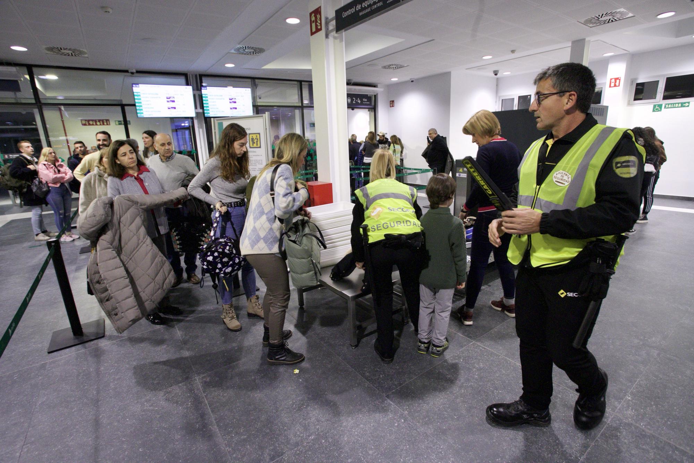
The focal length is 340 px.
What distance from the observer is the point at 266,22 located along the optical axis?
5363 millimetres

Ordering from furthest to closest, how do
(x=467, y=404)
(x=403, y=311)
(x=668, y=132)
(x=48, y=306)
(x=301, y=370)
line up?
(x=668, y=132) > (x=48, y=306) > (x=403, y=311) > (x=301, y=370) > (x=467, y=404)

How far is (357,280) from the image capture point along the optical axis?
8.68ft

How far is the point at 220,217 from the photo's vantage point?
8.96ft

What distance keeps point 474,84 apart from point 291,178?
11.0 m

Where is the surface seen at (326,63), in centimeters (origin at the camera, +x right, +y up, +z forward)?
(-27, 225, 455)

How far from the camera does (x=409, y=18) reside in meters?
5.39

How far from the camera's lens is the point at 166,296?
343 centimetres

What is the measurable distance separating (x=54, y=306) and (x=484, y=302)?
166 inches

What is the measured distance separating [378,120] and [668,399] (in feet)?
38.9

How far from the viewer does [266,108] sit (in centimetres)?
1041

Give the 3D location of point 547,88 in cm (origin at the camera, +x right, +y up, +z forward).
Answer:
(83, 60, 141)

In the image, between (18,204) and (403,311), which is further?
(18,204)

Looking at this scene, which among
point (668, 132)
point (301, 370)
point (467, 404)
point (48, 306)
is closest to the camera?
point (467, 404)

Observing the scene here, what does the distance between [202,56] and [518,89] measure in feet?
32.3

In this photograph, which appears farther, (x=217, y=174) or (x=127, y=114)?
(x=127, y=114)

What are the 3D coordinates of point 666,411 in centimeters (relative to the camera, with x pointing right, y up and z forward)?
(175, -99, 186)

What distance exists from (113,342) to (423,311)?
2467 mm

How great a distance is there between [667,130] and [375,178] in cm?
972

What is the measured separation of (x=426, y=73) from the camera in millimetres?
10445

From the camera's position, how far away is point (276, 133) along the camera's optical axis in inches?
432

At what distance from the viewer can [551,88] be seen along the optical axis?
4.57 feet

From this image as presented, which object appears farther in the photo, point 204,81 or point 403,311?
point 204,81
